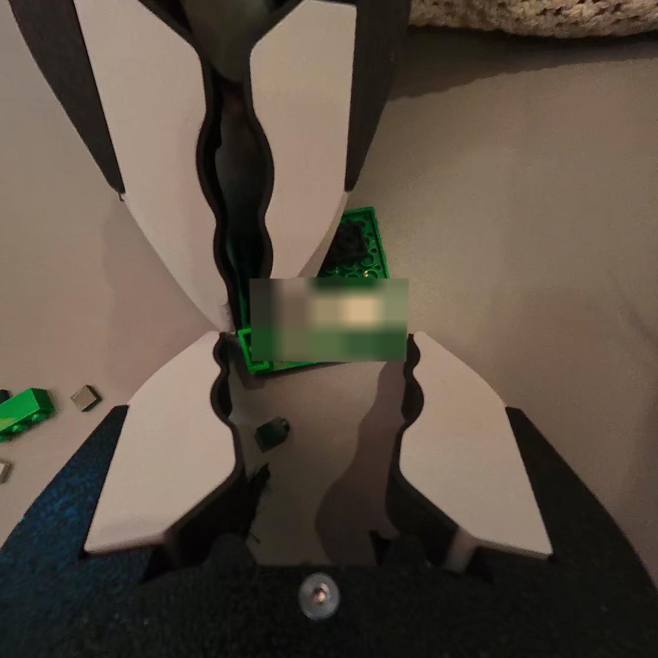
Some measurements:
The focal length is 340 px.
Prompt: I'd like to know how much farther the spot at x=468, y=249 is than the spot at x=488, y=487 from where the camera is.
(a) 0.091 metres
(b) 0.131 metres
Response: a

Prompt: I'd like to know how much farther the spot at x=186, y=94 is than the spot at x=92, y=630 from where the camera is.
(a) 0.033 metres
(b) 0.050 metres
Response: b

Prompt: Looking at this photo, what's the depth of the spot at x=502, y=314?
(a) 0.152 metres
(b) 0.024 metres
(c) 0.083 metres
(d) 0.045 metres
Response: a

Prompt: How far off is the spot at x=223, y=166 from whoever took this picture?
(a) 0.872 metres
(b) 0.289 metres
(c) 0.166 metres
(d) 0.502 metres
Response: c

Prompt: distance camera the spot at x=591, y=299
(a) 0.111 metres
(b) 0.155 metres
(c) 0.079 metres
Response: b

